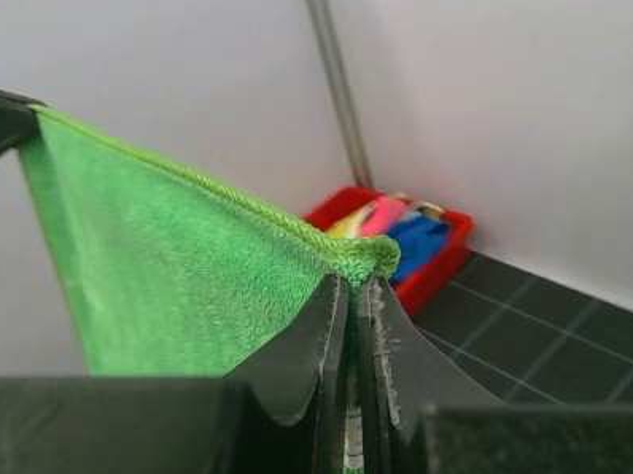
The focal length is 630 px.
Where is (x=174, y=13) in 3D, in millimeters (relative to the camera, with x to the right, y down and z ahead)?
(-198, -313, 875)

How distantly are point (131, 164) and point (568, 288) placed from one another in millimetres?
789

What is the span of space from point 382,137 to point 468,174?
188 mm

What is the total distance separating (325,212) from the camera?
1140 mm

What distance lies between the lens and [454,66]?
874 millimetres

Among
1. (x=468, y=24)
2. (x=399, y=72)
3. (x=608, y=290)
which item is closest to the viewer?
(x=468, y=24)

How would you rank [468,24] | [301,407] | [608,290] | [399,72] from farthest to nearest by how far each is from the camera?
1. [399,72]
2. [608,290]
3. [468,24]
4. [301,407]

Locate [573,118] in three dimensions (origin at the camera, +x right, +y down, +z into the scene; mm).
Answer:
(328, -151, 765)

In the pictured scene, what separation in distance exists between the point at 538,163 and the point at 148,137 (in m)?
0.555

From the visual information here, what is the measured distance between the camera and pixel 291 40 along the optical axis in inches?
39.53

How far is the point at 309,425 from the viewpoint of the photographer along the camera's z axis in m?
0.068

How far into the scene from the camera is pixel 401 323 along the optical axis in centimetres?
10.7

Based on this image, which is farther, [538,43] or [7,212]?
[7,212]

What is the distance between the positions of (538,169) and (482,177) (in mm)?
111

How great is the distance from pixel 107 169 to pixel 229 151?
0.718 meters

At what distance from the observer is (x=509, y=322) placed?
885mm

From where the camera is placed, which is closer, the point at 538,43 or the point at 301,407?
the point at 301,407

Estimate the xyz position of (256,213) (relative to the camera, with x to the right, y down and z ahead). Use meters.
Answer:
(-0.017, -0.007, 0.179)

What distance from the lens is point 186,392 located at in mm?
37

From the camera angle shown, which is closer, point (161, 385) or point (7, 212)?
point (161, 385)

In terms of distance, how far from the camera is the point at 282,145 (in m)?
1.058

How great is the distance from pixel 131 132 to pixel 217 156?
0.143 metres

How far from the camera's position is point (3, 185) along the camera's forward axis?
81.0 centimetres
